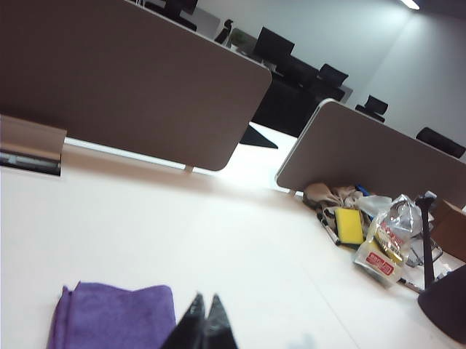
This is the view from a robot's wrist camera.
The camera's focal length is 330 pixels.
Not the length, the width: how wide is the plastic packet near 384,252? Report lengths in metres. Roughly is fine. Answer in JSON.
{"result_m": 0.13}

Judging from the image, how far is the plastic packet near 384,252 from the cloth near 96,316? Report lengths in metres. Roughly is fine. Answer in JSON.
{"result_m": 0.73}

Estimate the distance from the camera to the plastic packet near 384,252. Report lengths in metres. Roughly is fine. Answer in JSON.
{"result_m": 0.88}

